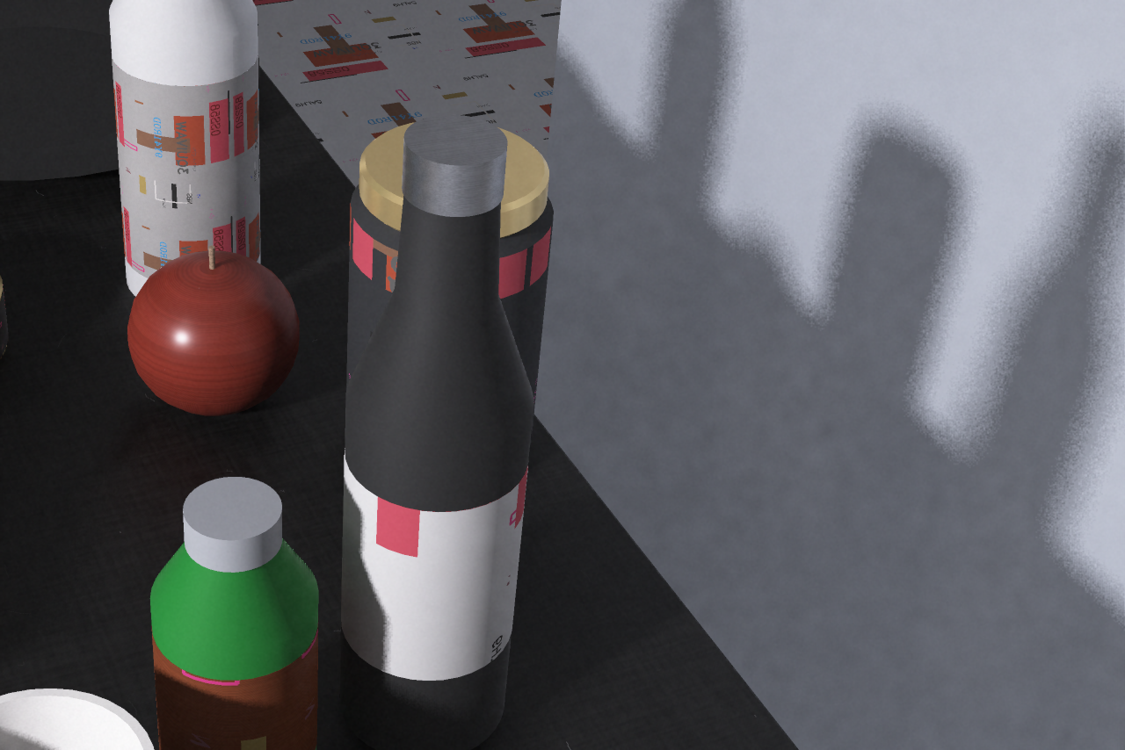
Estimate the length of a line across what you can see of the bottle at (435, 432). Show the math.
Physical span ≈ 5.8 cm
Opposite edges: (345, 430), (530, 435)
Span in the image = √((530 - 345)² + (435 - 430)²) = 185 px
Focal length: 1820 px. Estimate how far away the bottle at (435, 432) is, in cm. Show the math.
Depth = focal length × physical span / span in the image = 1820 × 5.8 / 185 = 57.1 cm
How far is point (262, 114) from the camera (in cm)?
100.1
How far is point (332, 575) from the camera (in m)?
0.71
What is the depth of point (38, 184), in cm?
92.2
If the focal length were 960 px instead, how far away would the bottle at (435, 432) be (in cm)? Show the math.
Depth = focal length × physical span / span in the image = 960 × 5.8 / 185 = 30.1 cm
